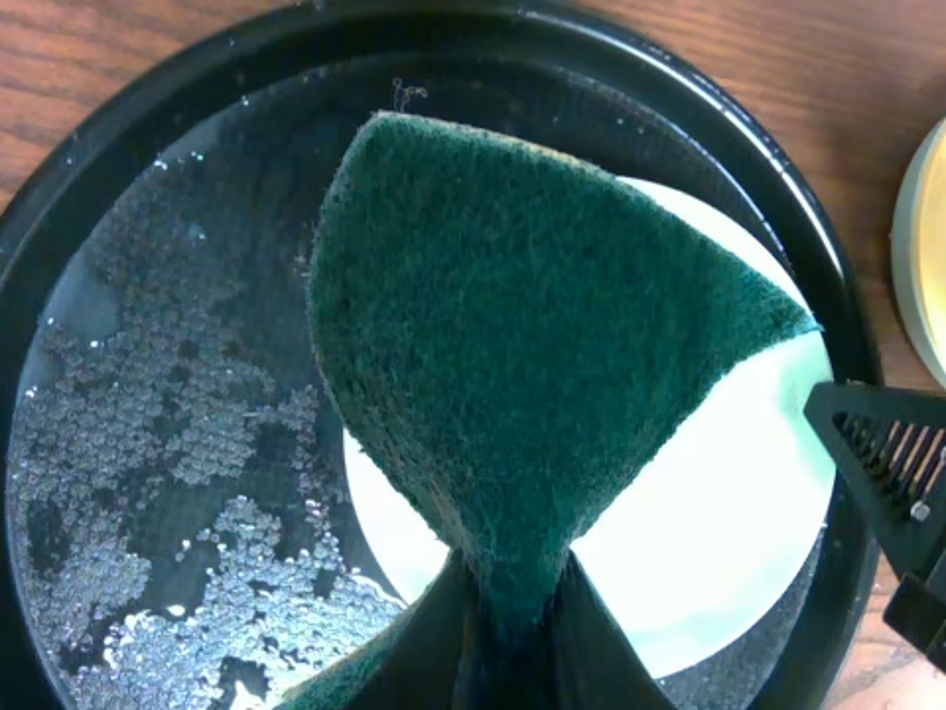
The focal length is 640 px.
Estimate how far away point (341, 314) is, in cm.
8.4
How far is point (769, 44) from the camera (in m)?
0.295
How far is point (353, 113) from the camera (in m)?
0.235
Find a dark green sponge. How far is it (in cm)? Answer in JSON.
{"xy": [537, 318], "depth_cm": 8.0}
